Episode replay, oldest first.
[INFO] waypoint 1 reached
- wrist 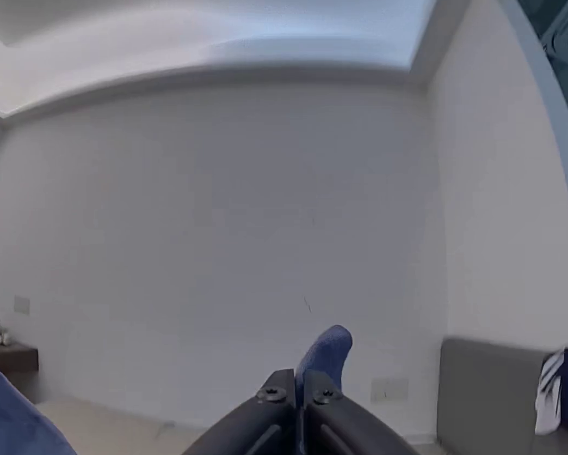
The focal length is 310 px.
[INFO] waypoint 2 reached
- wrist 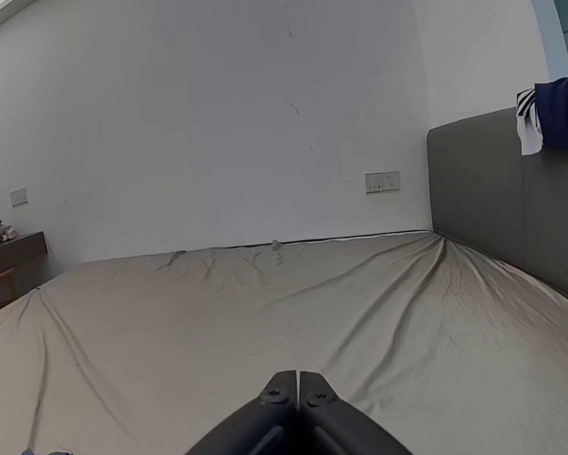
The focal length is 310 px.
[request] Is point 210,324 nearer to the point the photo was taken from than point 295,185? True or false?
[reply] true
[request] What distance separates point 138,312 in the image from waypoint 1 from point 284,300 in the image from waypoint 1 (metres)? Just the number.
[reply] 0.77
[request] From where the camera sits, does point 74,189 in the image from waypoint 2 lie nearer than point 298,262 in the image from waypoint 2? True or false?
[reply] false
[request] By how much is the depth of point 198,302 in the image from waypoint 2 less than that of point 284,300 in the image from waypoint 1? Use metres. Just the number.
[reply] 0.53
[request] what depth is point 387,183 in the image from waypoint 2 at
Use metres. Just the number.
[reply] 1.47
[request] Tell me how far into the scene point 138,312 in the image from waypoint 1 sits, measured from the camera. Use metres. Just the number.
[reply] 1.45
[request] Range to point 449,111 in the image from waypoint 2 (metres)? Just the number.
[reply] 1.20
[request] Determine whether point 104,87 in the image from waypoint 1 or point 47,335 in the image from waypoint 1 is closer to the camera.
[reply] point 47,335 in the image from waypoint 1
